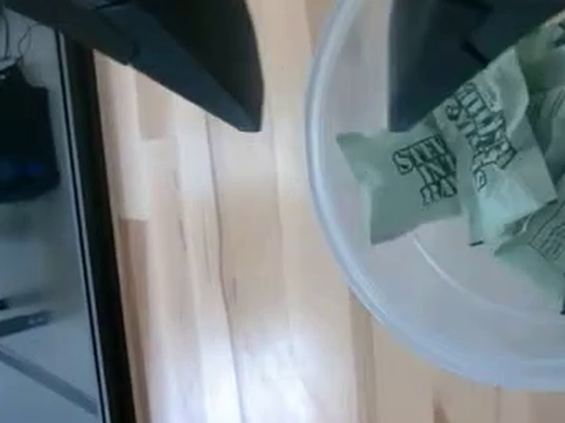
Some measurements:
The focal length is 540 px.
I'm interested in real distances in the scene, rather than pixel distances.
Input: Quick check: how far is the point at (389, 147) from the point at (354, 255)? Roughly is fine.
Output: 30 millimeters
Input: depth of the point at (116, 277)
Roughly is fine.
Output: 425 millimeters
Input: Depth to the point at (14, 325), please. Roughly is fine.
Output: 3154 millimeters
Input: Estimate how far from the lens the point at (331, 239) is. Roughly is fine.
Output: 144 millimeters
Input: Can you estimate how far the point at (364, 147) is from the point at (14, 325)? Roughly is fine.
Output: 3403 millimeters
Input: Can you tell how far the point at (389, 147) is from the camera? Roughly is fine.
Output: 138 millimeters
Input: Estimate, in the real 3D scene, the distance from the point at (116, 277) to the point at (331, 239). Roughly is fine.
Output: 314 millimeters
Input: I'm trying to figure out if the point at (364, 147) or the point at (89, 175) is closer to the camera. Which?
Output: the point at (364, 147)
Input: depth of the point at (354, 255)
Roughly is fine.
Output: 141 millimeters
